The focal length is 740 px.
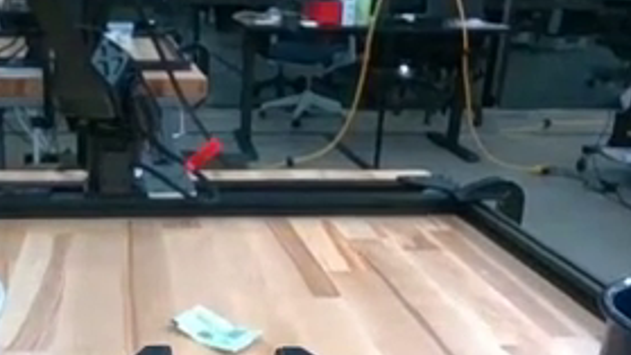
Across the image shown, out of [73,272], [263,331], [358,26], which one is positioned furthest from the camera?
[358,26]

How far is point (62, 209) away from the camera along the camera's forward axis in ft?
2.340

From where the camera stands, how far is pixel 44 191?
2.423 ft

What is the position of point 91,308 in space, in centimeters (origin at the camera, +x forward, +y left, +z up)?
(52.3, 16.5, -9.6)

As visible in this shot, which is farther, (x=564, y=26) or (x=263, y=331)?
(x=564, y=26)

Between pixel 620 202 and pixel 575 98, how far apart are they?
1.215 meters

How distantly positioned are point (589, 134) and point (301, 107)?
1.815 meters

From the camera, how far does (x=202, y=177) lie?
0.789m

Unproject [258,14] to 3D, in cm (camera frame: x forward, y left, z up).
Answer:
(372.6, 29.0, 78.9)

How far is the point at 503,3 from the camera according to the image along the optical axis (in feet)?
14.347

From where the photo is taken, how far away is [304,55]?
3734 mm

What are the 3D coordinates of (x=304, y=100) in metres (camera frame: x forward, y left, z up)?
(4.178, 0.079, 0.415)

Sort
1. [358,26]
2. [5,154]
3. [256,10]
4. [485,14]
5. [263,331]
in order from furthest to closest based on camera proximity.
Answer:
[485,14] > [256,10] > [358,26] > [5,154] > [263,331]

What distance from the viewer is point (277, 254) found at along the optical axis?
0.666m

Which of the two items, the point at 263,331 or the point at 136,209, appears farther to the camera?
the point at 136,209

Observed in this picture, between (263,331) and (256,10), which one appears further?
(256,10)

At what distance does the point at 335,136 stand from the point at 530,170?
105.9 cm

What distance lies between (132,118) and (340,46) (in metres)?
3.111

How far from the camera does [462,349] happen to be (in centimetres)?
52.5

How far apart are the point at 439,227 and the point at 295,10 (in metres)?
3.132

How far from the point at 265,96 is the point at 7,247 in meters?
3.700

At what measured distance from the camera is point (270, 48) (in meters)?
3.713

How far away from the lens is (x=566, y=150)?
15.009 ft
